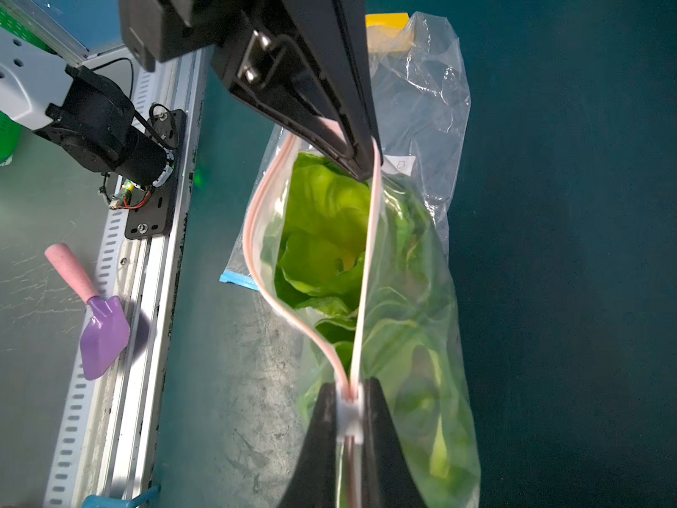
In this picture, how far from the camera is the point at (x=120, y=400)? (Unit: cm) Roughly 35.5 cm from the viewpoint.
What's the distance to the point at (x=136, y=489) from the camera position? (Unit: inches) Its depth is about 12.6 in.
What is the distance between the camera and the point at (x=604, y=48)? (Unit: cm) About 32.3 cm.
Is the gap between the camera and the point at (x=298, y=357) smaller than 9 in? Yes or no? No
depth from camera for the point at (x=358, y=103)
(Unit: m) Its depth is about 0.121 m.
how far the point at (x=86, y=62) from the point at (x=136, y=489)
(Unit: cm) Just about 75.0 cm.
